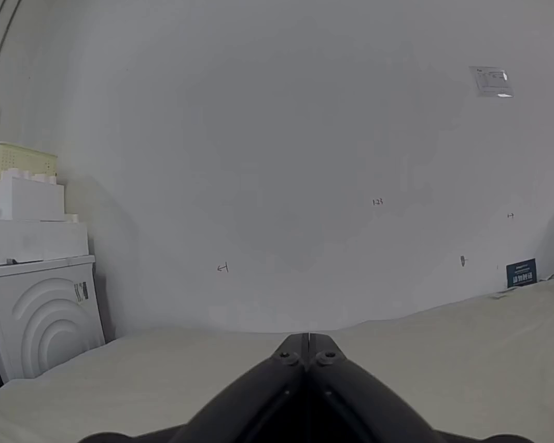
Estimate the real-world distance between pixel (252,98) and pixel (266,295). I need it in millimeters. Close to 814 millimeters.
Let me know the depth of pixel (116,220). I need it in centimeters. Roughly 126.4 centimeters.
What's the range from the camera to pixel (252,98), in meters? Its depth is about 1.172 meters.
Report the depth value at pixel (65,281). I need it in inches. About 37.7 inches.
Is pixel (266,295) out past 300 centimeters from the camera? No.
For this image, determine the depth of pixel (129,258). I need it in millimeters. Looks like 1248 millimeters.
